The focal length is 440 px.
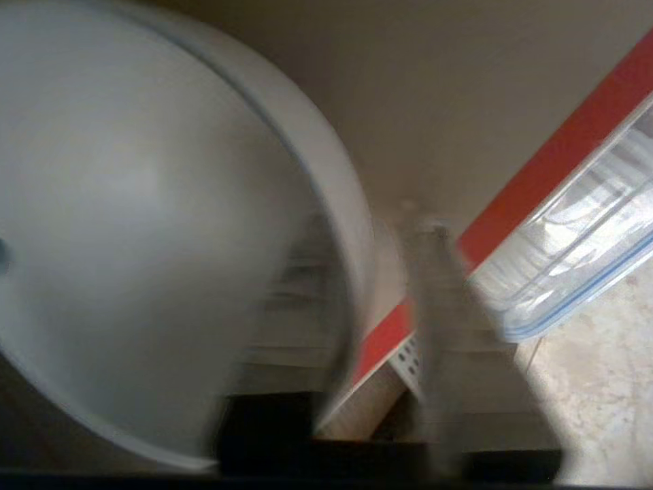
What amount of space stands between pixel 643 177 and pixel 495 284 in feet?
0.39

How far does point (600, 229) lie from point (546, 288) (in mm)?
55

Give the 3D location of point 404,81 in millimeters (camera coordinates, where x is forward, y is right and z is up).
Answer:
(112, 20, 42)

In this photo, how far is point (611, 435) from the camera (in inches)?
24.09

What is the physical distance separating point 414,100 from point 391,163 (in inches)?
0.69

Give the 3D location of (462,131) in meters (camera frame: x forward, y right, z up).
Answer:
(0.111, 0.035, 0.029)

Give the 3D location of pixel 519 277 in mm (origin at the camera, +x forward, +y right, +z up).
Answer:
(316, 141, -24)

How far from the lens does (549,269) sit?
0.30 m

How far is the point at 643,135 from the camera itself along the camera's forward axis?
0.866ft

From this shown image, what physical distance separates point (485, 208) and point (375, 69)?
0.05m

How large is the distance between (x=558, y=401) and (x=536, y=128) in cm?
67.0

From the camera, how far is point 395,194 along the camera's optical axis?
4.85 inches

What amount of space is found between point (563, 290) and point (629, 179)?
0.275ft

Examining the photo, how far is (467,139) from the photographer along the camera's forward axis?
4.40 inches

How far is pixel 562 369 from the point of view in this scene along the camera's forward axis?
24.62 inches

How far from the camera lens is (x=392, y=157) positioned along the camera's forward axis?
0.12 metres

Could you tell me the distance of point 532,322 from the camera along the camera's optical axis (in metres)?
0.32

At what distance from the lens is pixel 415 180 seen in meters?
0.12
